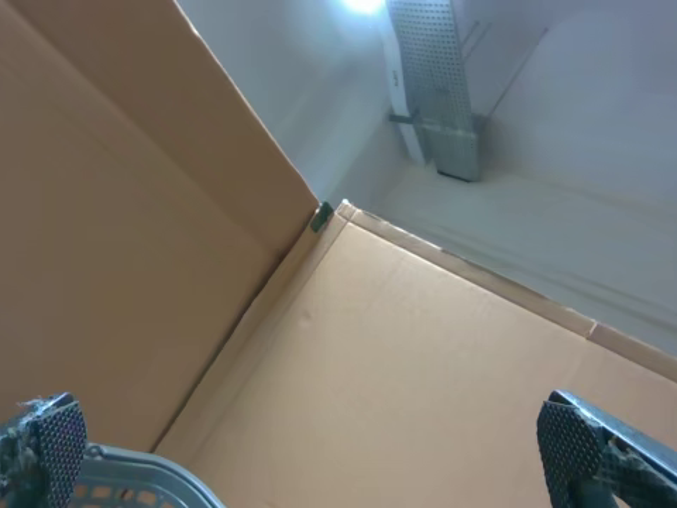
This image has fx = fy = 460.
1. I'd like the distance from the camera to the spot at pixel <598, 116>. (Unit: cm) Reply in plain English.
Maybe 245 cm.
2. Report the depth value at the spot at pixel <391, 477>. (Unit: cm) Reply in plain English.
Roughly 75 cm from the viewpoint.
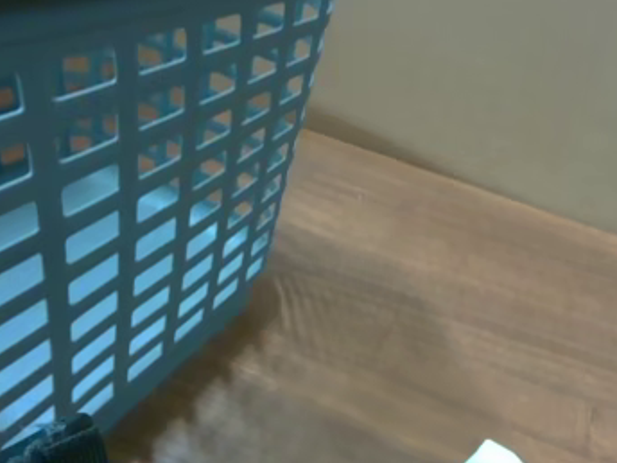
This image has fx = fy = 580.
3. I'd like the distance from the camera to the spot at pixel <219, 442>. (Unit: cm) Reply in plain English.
Maybe 36 cm.
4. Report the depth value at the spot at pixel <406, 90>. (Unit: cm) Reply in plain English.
Roughly 66 cm from the viewpoint.
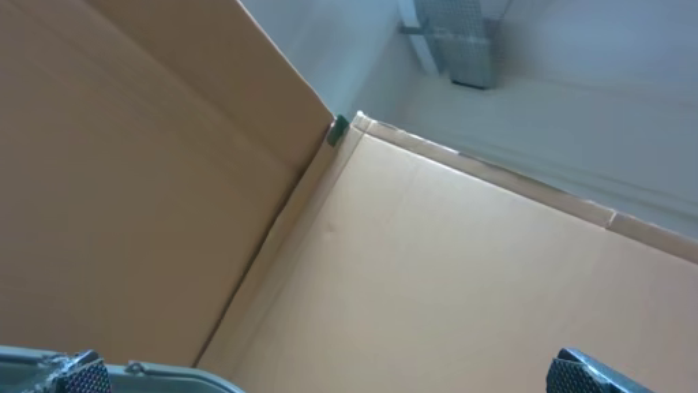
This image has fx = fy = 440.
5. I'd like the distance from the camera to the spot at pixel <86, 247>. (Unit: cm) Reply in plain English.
Maybe 56 cm.
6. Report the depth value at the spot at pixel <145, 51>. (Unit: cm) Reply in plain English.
Roughly 56 cm from the viewpoint.
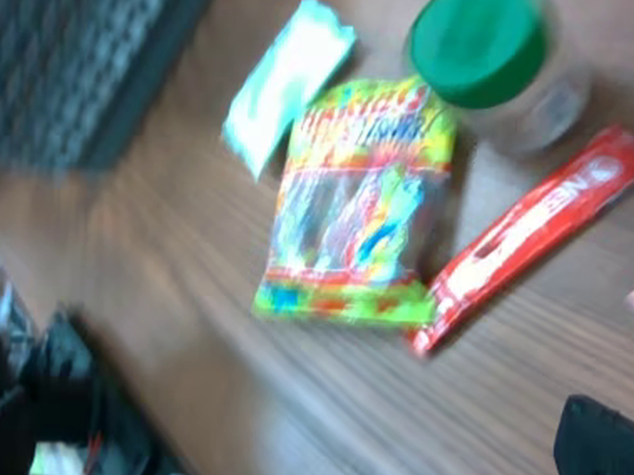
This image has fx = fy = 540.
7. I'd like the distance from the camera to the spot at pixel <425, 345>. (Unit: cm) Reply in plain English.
Maybe 31 cm.
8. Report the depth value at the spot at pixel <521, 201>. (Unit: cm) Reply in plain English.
Roughly 29 cm from the viewpoint.
